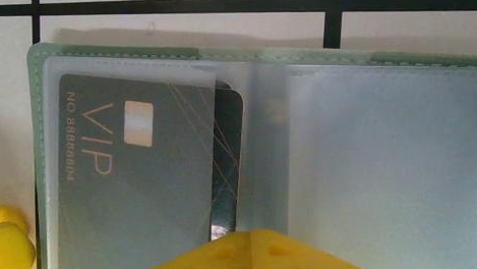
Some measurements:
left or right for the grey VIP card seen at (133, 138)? Left
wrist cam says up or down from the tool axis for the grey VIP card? Up
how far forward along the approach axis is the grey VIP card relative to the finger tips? ~19 mm
